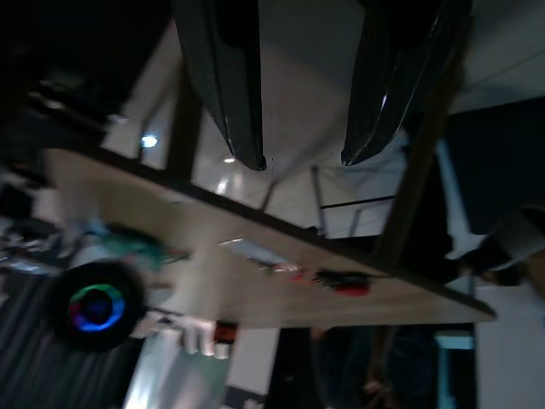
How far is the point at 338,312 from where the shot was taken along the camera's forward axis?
0.945 meters

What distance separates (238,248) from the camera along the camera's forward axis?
658 mm

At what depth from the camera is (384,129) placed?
85 millimetres

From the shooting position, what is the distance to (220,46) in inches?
2.64

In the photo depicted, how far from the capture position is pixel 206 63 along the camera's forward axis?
0.069 meters

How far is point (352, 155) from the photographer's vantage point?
10.3cm

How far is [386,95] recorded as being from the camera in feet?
0.256

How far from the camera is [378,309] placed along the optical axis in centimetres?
88.7

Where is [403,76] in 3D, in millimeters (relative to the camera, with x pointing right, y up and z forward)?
(26, 26, 74)

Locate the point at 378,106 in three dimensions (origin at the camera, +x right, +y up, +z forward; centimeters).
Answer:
(2.4, 2.2, 8.1)

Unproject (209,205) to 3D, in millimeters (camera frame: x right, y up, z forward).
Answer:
(-87, -1, 507)

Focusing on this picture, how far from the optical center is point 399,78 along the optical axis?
75 mm
